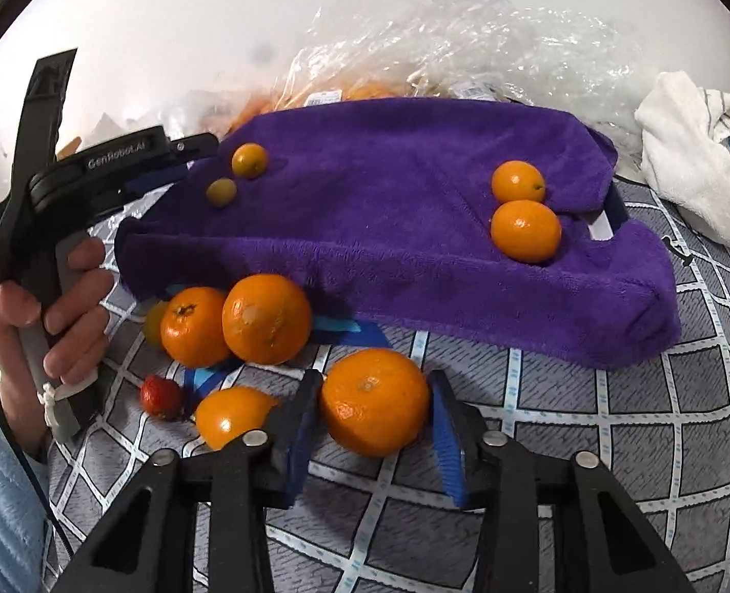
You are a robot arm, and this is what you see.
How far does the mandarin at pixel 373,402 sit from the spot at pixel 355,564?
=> around 6.4 cm
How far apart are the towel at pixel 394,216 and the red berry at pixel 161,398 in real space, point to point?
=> around 16.6 cm
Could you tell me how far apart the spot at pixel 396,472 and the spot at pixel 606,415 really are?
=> around 8.9 cm
